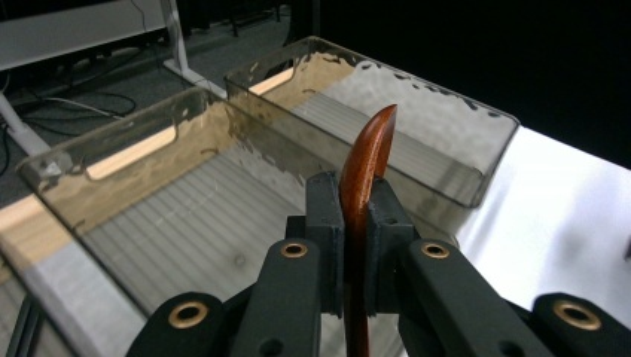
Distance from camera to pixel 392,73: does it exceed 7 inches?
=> yep
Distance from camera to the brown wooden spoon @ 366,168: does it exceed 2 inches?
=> yep
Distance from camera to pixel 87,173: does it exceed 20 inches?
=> nope
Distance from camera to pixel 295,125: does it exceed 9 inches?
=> yep
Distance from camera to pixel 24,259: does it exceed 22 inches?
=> nope
